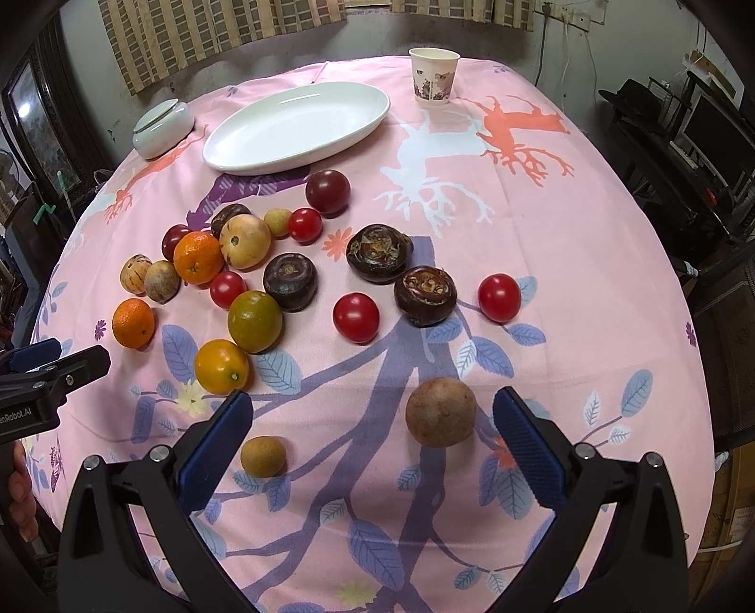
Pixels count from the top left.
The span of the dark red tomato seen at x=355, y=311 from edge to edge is 3.0 cm.
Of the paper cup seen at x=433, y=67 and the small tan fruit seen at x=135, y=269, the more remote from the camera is the paper cup.
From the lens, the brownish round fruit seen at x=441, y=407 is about 14.3 cm away.
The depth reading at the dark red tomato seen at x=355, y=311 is 18.1 cm.
